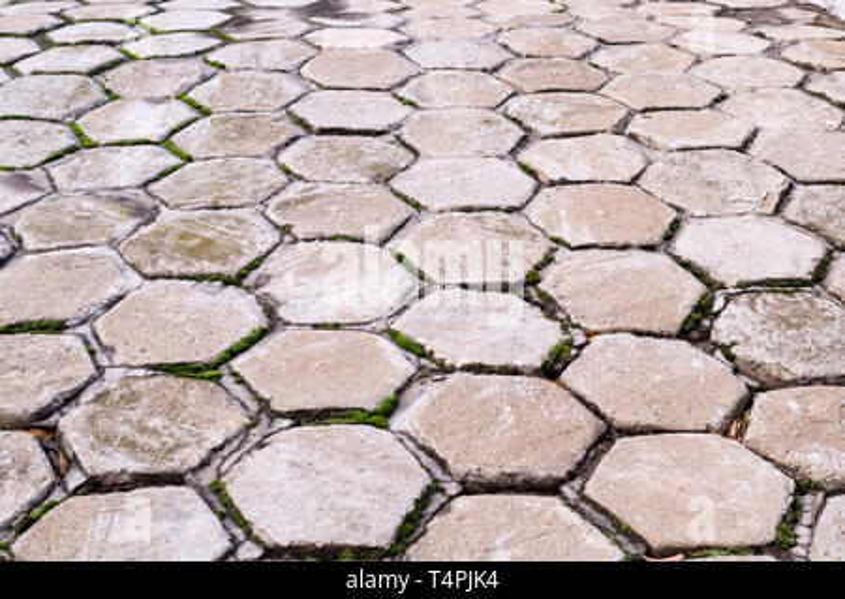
depth from camera for the cracked paving stone @ 126,528
Reply in plain English.
The cracked paving stone @ 126,528 has a depth from the camera of 1.37 metres.
Can you tell me which is farther away, point 235,492 or point 586,344? Reply in plain English.
Of point 235,492 and point 586,344, the more remote from the camera is point 586,344.
Point 235,492 to the cracked paving stone @ 126,528, how far? Reply in plain English.
The cracked paving stone @ 126,528 lies at a distance from point 235,492 of about 0.13 metres.
Guess how far point 596,385 is from the lens. Reply in plain English.
In this image, the depth of point 596,385 is roughly 1.58 metres.
Is distance camera to point 611,333 smaller than 0.78 metres? Reply YES or NO.
NO
Measure the straight-line distance from point 611,333 to point 586,344. Reply in plain English.
The 3D distance between point 611,333 and point 586,344 comes to 0.05 metres.
